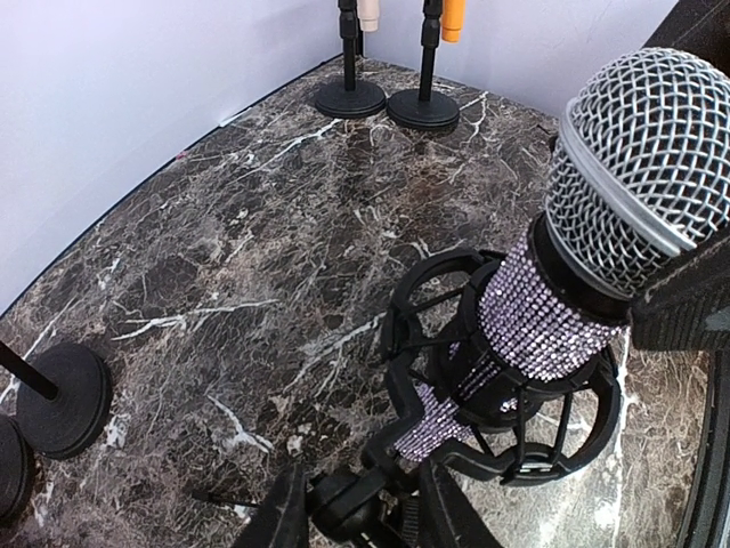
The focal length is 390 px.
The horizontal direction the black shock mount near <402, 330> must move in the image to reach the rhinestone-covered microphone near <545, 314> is right.
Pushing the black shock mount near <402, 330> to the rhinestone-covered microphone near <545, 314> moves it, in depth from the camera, closer
